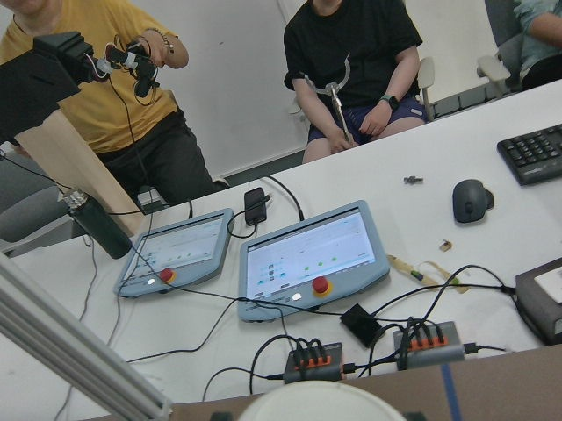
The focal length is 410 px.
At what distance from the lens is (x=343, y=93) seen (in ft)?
5.14

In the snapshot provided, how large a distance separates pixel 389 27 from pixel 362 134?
1.317ft

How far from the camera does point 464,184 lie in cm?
77.3

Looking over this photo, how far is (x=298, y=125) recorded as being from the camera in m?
2.42

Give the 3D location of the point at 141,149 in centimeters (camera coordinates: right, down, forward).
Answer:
(-49.2, -21.0, 142.5)

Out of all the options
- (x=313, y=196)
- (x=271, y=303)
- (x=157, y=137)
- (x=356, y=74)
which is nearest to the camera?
(x=271, y=303)

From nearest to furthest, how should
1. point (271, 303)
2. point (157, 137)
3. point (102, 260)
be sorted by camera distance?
1. point (271, 303)
2. point (102, 260)
3. point (157, 137)

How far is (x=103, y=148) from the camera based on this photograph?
4.671ft

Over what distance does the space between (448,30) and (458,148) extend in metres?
1.45

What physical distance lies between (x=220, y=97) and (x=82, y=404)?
1.84 metres

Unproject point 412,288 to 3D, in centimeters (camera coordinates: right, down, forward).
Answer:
(22.2, 13.5, 69.3)

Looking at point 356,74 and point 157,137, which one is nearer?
point 157,137

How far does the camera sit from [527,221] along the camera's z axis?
27.65 inches

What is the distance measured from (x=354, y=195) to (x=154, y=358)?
55.0 cm

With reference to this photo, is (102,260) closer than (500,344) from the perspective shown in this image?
No

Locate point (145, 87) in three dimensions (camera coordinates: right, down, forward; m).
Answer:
(-0.355, -0.317, 1.054)

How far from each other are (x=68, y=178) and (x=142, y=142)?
38.6cm

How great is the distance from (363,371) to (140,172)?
112.2 cm

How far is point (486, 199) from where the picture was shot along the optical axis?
0.75 metres

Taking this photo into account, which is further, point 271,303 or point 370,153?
point 370,153

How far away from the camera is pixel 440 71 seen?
2.19 metres

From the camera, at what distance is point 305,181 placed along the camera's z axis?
105.8cm

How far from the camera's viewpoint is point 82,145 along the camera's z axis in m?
1.09
